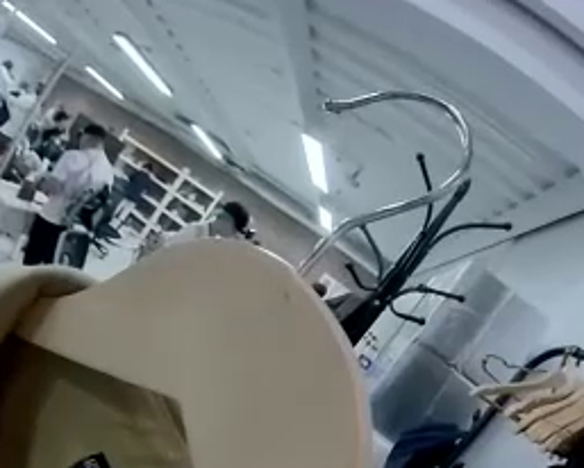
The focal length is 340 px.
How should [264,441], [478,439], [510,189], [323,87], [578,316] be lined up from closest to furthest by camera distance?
[264,441]
[478,439]
[578,316]
[510,189]
[323,87]

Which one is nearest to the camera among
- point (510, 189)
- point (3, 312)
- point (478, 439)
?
point (3, 312)

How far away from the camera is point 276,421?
78 mm

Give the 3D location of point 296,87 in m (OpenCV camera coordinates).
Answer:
(0.033, -1.114, 2.603)

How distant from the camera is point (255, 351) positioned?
0.288ft

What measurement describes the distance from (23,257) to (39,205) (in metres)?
0.475

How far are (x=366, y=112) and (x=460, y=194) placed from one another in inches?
78.93

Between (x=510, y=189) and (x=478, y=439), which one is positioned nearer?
(x=478, y=439)

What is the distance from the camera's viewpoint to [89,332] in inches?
4.23

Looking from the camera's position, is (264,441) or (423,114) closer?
(264,441)

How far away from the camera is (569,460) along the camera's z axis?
35.0 centimetres

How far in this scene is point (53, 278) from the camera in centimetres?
12.0

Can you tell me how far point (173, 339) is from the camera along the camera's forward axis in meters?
0.097

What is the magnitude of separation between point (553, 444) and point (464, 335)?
0.685 m

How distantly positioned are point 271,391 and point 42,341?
3.77 inches

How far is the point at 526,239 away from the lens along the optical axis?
2.033 meters

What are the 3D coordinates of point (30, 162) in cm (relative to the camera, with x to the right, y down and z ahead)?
(-232.0, -74.5, 272.1)

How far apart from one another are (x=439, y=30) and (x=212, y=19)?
7.429 feet

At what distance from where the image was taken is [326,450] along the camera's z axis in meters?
0.071

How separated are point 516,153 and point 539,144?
0.651 ft

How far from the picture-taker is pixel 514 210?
227.4 cm

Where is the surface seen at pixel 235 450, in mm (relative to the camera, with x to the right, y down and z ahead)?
(-15, 56, 77)

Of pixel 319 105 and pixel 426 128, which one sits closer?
pixel 426 128
